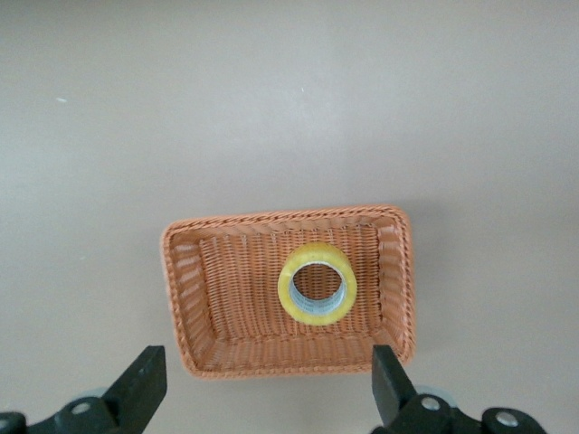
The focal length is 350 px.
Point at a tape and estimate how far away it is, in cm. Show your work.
Location: (308, 311)
Opposite edges: (317, 242), (317, 325)
Size in the image = 325 − 242 = 83 px
Real size ≈ 11.9 cm
Distance from the camera = focal length × real size ÷ size in the image = 350 × 11.9 ÷ 83 = 50.2 cm
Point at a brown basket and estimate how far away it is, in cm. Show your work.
Location: (223, 261)
Opposite edges: (170, 302), (413, 285)
Size in the image = √((413 − 170)² + (302 − 285)²) = 244 px
Real size ≈ 34.4 cm
Distance from the camera = focal length × real size ÷ size in the image = 350 × 34.4 ÷ 244 = 49.3 cm
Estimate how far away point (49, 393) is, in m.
0.603
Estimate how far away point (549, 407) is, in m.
0.563
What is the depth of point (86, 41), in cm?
50.3
